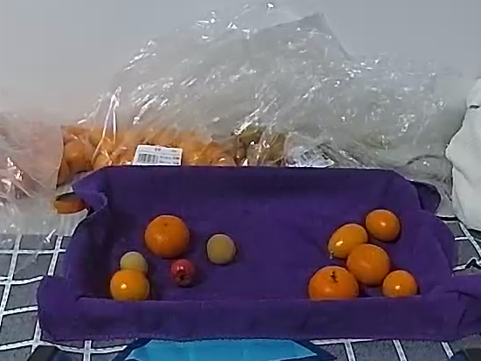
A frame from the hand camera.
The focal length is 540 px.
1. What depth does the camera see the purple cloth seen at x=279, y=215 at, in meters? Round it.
~0.57 m
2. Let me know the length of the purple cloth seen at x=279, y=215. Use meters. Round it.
~0.36 m
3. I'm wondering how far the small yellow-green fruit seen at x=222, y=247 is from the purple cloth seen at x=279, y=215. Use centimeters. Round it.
~10 cm
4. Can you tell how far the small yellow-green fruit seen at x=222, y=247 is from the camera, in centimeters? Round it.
~50 cm
